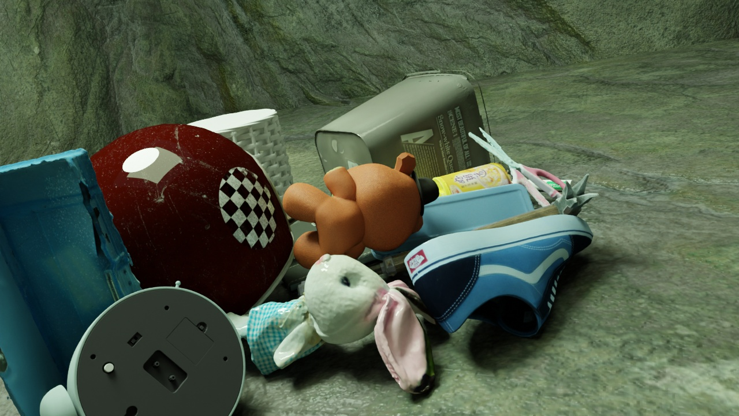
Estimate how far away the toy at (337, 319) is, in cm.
47.6
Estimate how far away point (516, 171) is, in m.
0.72
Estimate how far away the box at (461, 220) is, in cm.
66.5
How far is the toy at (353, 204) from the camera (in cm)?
58.1
